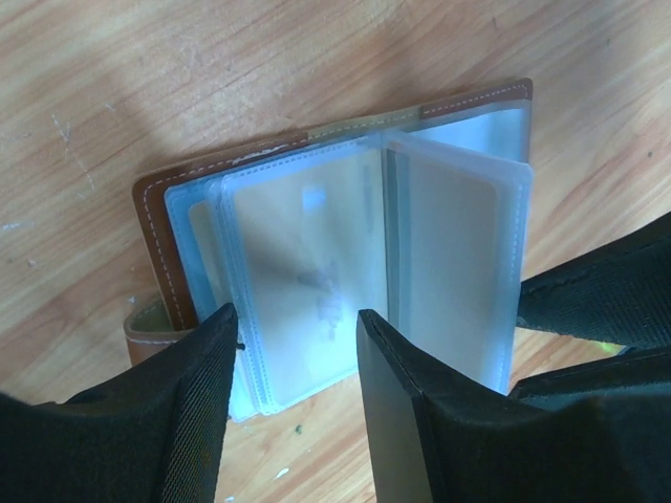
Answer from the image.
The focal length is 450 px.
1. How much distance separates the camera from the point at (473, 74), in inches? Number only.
7
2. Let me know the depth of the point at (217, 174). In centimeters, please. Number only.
13
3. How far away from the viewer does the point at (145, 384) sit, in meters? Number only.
0.08
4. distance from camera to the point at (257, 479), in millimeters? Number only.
204
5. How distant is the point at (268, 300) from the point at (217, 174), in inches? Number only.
2
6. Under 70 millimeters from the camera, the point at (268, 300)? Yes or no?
No.
